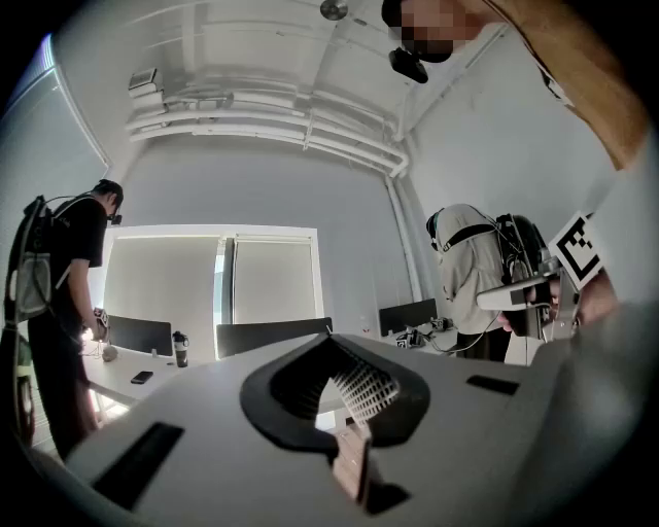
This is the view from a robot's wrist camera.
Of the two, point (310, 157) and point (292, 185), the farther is point (310, 157).
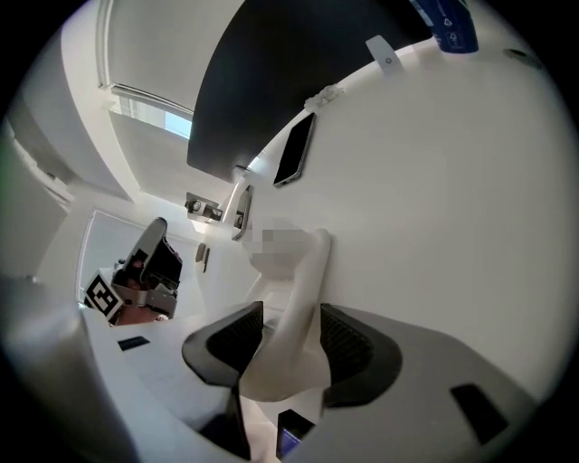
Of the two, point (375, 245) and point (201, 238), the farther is point (201, 238).
